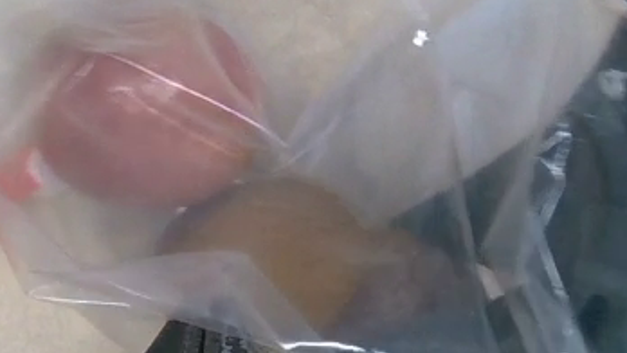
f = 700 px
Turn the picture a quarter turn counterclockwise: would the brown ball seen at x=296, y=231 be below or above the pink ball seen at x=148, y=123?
above
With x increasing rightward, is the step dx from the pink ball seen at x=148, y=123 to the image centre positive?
yes
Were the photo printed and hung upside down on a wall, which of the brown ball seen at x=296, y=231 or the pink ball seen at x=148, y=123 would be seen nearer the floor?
the pink ball
